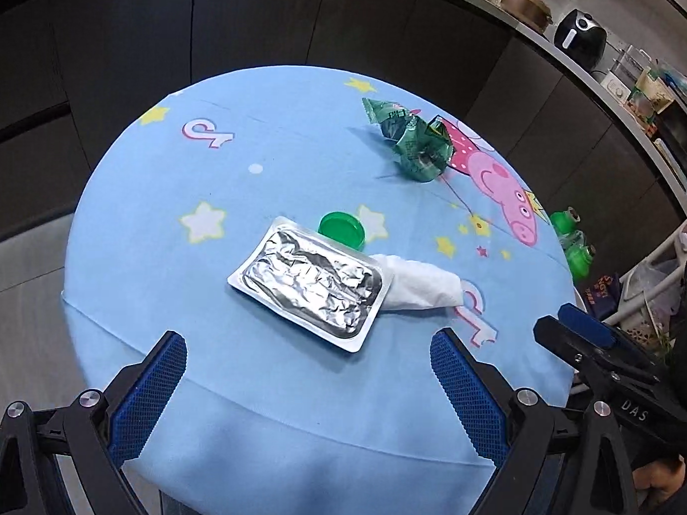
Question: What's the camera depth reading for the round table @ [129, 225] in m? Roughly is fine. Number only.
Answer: 0.21

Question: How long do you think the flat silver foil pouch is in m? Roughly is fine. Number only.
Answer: 0.10

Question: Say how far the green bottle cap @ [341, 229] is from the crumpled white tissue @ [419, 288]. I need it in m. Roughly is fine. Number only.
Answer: 0.08

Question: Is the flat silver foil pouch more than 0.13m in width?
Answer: no

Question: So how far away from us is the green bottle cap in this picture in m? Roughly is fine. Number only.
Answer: 0.24

